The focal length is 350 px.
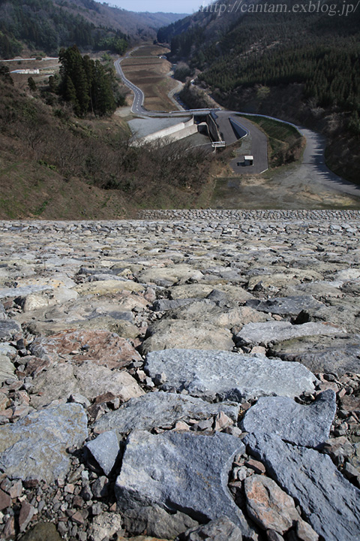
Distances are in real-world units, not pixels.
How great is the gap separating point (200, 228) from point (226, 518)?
1164 cm

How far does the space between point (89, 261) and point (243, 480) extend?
17.4 feet

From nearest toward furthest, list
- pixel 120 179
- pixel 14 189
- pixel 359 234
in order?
pixel 359 234
pixel 14 189
pixel 120 179

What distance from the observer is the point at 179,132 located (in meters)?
53.5

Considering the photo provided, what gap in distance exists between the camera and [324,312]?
374 centimetres

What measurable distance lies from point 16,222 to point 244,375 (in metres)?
12.3

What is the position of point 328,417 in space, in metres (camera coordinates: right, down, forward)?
(0.86, 0.86, 2.06)

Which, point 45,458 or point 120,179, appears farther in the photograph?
point 120,179

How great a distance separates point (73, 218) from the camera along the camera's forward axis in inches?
679

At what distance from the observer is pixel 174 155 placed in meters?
29.9

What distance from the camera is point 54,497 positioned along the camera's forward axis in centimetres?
170

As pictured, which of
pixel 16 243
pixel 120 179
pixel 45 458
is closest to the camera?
pixel 45 458

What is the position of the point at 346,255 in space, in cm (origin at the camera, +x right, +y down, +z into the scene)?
(351, -31, 746)

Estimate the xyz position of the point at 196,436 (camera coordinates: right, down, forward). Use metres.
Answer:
(0.09, 0.91, 1.93)

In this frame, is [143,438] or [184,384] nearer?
[143,438]

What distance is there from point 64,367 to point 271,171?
3941cm

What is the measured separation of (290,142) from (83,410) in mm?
50286

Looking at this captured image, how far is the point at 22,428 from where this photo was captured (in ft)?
6.61

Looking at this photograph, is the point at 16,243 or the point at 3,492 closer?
the point at 3,492

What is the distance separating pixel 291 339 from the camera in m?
3.21

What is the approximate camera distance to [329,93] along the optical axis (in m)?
51.8

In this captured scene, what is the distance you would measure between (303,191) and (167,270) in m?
29.2

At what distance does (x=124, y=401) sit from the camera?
92.6 inches
